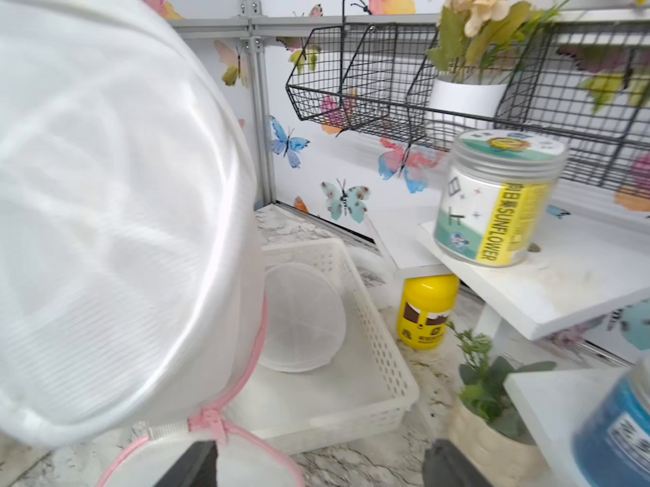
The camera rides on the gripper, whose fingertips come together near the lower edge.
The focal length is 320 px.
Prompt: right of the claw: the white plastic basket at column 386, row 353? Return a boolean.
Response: true

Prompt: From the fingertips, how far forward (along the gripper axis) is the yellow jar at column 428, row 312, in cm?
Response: 30.8

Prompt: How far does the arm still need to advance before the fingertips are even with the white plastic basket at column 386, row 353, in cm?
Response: 27.5

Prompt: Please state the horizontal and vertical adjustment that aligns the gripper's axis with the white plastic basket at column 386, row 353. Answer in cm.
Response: right 9.6, down 18.0

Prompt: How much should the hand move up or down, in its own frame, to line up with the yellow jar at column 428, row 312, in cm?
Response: down 14.1

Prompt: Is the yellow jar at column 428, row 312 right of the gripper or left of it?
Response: right

